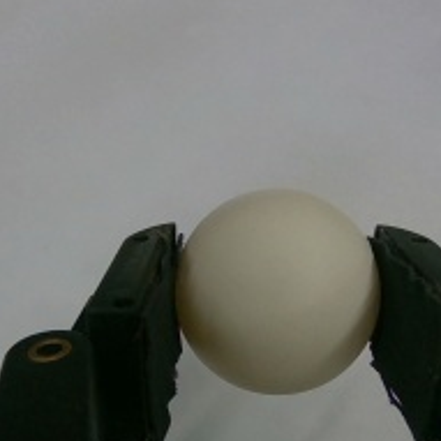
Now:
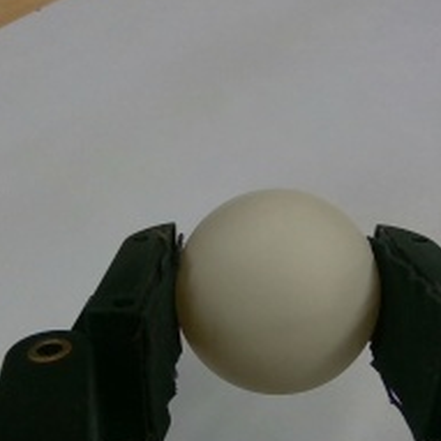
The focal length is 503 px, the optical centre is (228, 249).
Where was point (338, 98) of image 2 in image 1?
[243, 87]
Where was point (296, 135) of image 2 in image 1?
[194, 134]
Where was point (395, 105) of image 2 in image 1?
[308, 93]
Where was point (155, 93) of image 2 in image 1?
[33, 90]
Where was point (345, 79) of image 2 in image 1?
[252, 65]
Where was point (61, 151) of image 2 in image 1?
out of view
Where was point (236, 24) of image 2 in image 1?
[132, 4]
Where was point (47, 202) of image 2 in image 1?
out of view
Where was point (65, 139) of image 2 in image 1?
out of view
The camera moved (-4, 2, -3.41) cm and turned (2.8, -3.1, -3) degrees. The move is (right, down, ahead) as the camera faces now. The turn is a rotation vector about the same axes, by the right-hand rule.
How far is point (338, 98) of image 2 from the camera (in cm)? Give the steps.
Same point in image 1: (243, 87)
Lens distortion: small
Corrected for the turn = (243, 87) rotated by (-2.8, 3.1, 3) degrees = (278, 115)
Shift in x = 278 − 338 = -60 px
Pixels from centre = 278 − 228 = 50 px
Depth = (focal length × move right − pixels from centre × move ahead) ÷ shift = (503 × (-4) − 50 × (-3.41)) ÷ (-60) = (-2012 − (-170.5)) ÷ (-60) = -1841.5 ÷ (-60) = 30.7 cm
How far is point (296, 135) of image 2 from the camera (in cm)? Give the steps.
Same point in image 1: (194, 134)
Lens distortion: small
Corrected for the turn = (194, 134) rotated by (-2.8, 3.1, 3) degrees = (227, 159)
Shift in x = 227 − 296 = -69 px
Pixels from centre = 227 − 228 = -1 px
Depth = (focal length × move right − pixels from centre × move ahead) ÷ shift = (503 × (-4) − (-1) × (-3.41)) ÷ (-69) = (-2012 − 3.41) ÷ (-69) = -2015.41 ÷ (-69) = 29.2 cm
